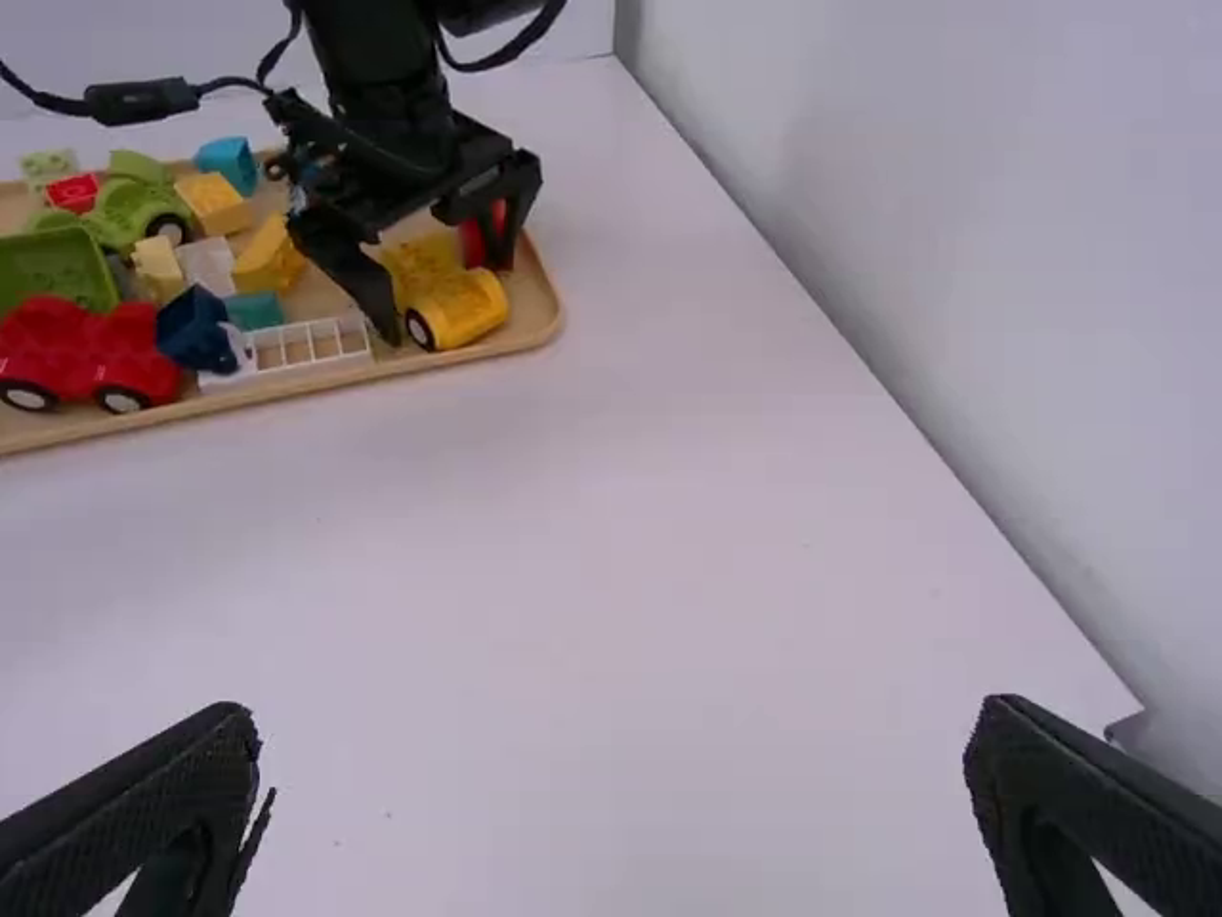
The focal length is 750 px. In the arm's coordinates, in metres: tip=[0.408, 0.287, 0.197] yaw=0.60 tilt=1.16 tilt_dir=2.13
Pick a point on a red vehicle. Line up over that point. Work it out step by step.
Red vehicle: at (88, 356)
Going straight down, the gripper lands: below the image
Offset right in the image ~ -0.270 m
Offset up in the image ~ 0.272 m
Image right, in the arm's axes = (cos(yaw), sin(yaw)) = (cos(0.60), sin(0.60)) = (0.825, 0.565)
Image up, in the arm's axes = (-sin(yaw), cos(yaw)) = (-0.565, 0.825)
Move = offset right * image right + offset up * image up = -0.270 * (0.825, 0.565) + 0.272 * (-0.565, 0.825) = (-0.376, 0.072) m
New position = tip + move = (0.408, 0.287) + (-0.376, 0.072) = (0.032, 0.359) m
Length of the move = sqrt((-0.376)**2 + 0.072**2) = 0.383 m
Lined up before the move (within 0.02 m)? 0.383 >= 0.02, so no
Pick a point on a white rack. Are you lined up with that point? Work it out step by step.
White rack: at (308, 348)
Going straight down, the gripper lands: below the image
Offset right in the image ~ -0.165 m
Offset up in the image ~ 0.306 m
Image right, in the arm's axes = (cos(yaw), sin(yaw)) = (cos(0.60), sin(0.60)) = (0.825, 0.565)
Image up, in the arm's axes = (-sin(yaw), cos(yaw)) = (-0.565, 0.825)
Move = offset right * image right + offset up * image up = -0.165 * (0.825, 0.565) + 0.306 * (-0.565, 0.825) = (-0.309, 0.159) m
New position = tip + move = (0.408, 0.287) + (-0.309, 0.159) = (0.099, 0.446) m
Length of the move = sqrt((-0.309)**2 + 0.159**2) = 0.348 m
Lined up (within 0.02 m)? 0.348 >= 0.02, so no
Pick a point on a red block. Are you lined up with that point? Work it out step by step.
Red block: at (474, 237)
Going straight down, the gripper lands: below the image
Offset right in the image ~ -0.078 m
Offset up in the image ~ 0.398 m
Image right, in the arm's axes = (cos(yaw), sin(yaw)) = (cos(0.60), sin(0.60)) = (0.825, 0.565)
Image up, in the arm's axes = (-sin(yaw), cos(yaw)) = (-0.565, 0.825)
Move = offset right * image right + offset up * image up = -0.078 * (0.825, 0.565) + 0.398 * (-0.565, 0.825) = (-0.289, 0.284) m
New position = tip + move = (0.408, 0.287) + (-0.289, 0.284) = (0.119, 0.571) m
Length of the move = sqrt((-0.289)**2 + 0.284**2) = 0.405 m
Lined up (within 0.02 m)? 0.405 >= 0.02, so no
